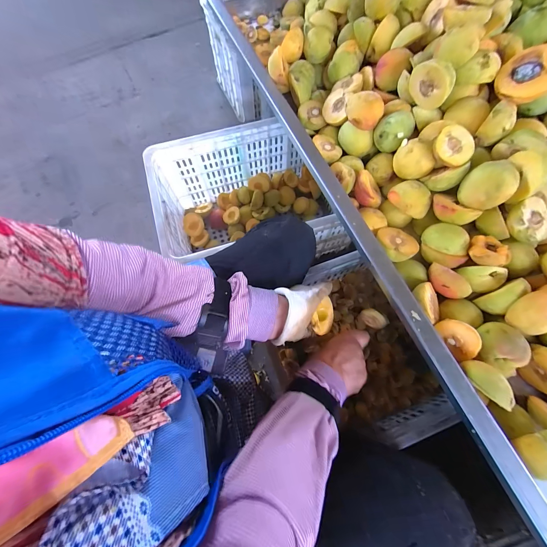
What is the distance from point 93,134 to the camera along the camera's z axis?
1259mm

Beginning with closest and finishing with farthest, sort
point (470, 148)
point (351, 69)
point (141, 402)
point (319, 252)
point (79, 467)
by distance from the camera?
1. point (79, 467)
2. point (141, 402)
3. point (470, 148)
4. point (351, 69)
5. point (319, 252)

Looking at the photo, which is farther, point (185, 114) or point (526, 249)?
point (185, 114)

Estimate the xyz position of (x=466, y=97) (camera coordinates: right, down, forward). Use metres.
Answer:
(0.295, -0.269, 0.401)

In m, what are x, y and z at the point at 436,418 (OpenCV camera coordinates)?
(0.291, 0.259, 0.470)

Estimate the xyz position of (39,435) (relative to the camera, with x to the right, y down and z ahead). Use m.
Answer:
(-0.103, 0.071, 0.115)

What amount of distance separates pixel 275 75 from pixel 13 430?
0.61 meters

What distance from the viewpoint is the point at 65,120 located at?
1240 mm

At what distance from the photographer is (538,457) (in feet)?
0.94

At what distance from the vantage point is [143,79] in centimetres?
116.1

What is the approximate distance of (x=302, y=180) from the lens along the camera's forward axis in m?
0.94

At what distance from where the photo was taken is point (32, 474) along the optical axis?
0.394 ft

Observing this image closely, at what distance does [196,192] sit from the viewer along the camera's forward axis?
2.869ft

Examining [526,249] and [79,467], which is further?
[526,249]

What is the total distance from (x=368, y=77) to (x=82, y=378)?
616mm

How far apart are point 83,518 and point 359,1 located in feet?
2.62

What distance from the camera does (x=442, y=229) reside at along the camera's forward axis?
38.9 cm

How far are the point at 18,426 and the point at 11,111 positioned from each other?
1.82 m

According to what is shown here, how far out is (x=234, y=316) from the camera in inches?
11.82

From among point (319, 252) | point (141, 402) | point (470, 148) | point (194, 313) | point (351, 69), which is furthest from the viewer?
point (319, 252)

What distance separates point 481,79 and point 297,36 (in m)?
0.35

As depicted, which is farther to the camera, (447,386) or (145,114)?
(145,114)

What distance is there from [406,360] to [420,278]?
28.9 centimetres
